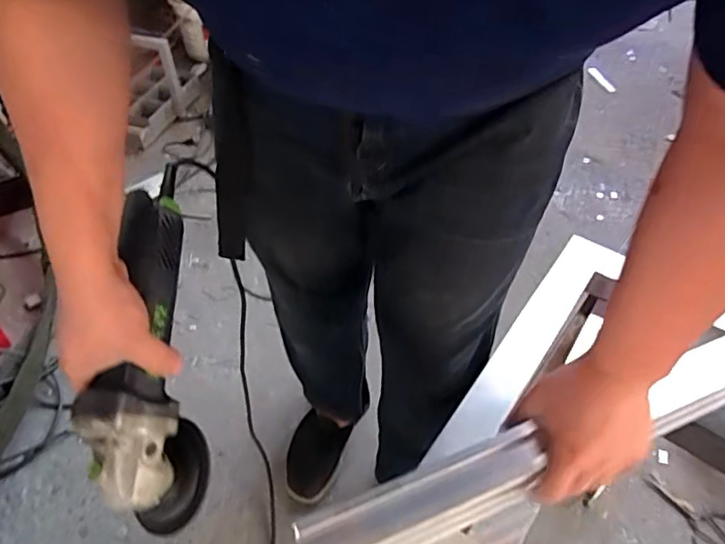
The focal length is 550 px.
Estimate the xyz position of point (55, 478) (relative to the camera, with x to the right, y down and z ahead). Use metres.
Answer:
(-0.617, 0.412, 1.097)

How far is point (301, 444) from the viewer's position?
112.2 centimetres

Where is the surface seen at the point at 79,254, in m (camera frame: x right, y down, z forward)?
(-0.213, -0.014, 0.404)

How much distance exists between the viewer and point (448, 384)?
69.4cm

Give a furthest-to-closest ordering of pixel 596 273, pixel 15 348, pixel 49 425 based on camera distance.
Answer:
pixel 15 348
pixel 49 425
pixel 596 273

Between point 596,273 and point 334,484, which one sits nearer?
point 596,273

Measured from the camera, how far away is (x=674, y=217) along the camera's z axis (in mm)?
442

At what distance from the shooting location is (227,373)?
4.114 feet

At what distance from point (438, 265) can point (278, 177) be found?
193 millimetres

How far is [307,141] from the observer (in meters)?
0.535

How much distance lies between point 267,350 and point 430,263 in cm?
77.2

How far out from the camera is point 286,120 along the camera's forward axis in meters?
0.532

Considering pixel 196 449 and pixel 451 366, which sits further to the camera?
pixel 451 366

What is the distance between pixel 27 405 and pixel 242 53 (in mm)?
1123

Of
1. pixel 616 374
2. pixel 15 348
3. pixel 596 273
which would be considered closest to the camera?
pixel 616 374

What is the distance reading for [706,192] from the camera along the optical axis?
429 mm

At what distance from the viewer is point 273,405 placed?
3.879 ft

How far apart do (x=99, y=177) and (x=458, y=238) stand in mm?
342

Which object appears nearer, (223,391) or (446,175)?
(446,175)

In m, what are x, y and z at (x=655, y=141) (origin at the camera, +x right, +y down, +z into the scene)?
(0.927, -0.420, 1.808)

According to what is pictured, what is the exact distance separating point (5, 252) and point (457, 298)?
1.434 meters

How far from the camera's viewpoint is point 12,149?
1.604 meters

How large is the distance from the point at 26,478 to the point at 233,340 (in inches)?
19.51
